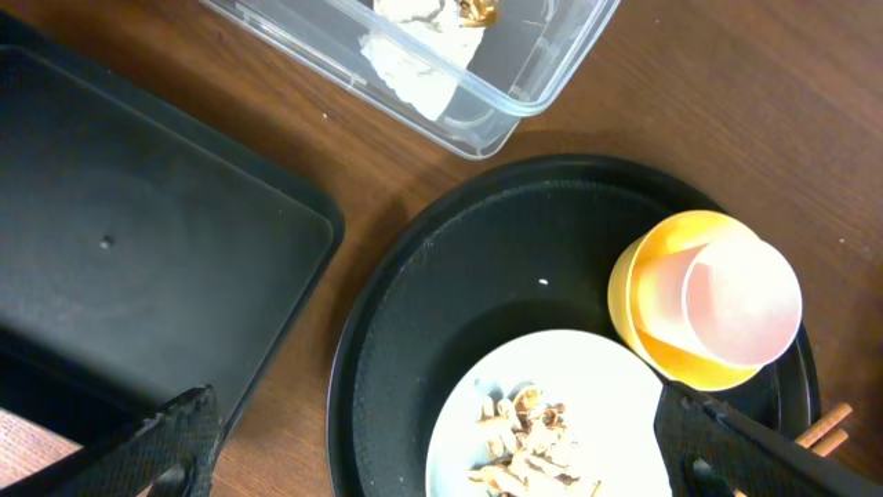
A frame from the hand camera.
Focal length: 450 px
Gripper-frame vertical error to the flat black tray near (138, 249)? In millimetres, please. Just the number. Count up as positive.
-55
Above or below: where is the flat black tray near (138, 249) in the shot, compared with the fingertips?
above
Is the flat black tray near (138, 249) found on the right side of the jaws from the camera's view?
no
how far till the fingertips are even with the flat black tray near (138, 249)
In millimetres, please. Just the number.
189
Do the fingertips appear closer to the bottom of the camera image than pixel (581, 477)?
no
